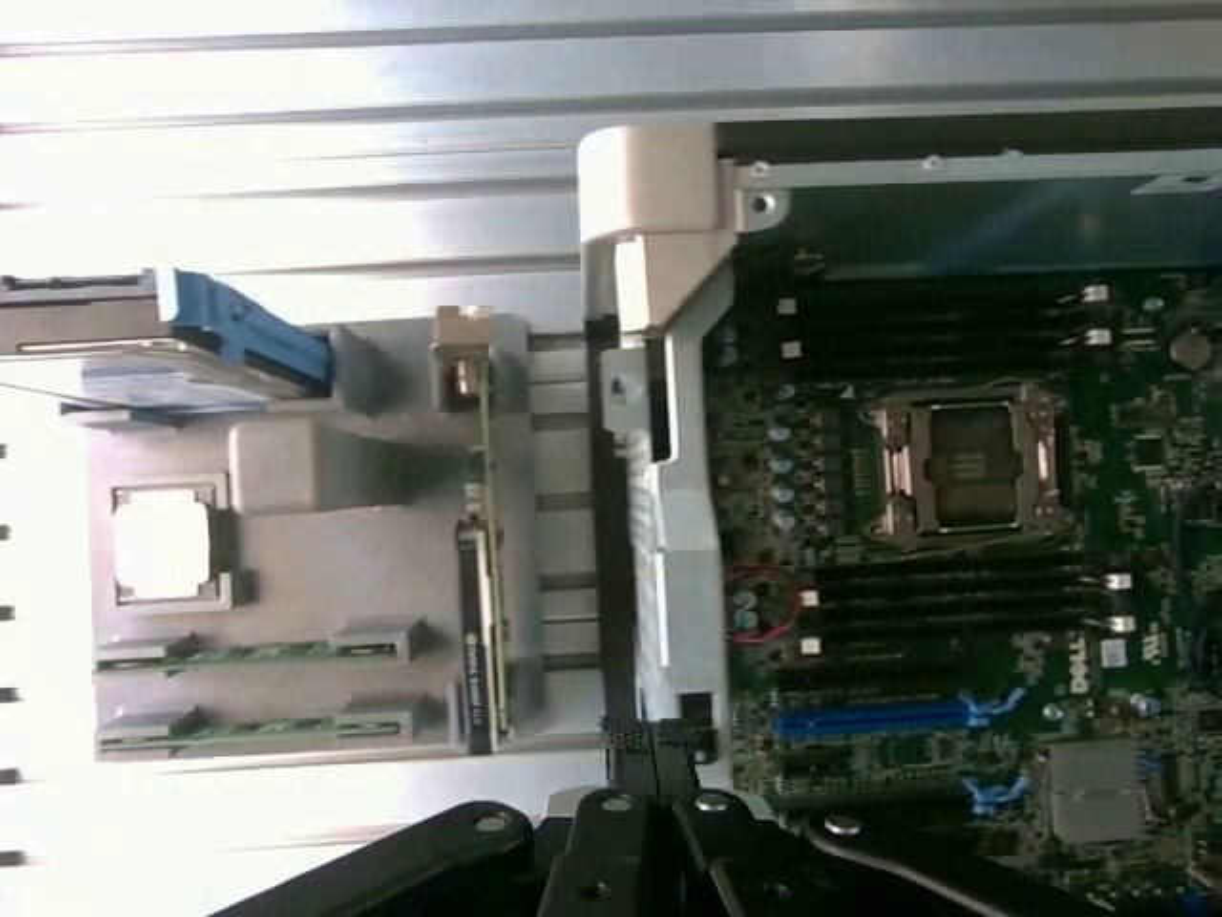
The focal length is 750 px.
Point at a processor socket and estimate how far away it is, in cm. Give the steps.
Location: (969, 453)
Opposite edges: (884, 472), (1055, 455)
Span in the image = sqrt((1055 - 884)^2 + (472 - 455)^2) = 172 px
Physical span: about 8.4 cm
Distance from the camera = focal length * physical span / span in the image = 750 * 8.4 / 172 = 36.6 cm
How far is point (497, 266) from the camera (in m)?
0.378
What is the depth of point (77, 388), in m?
0.277
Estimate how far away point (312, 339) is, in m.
0.321
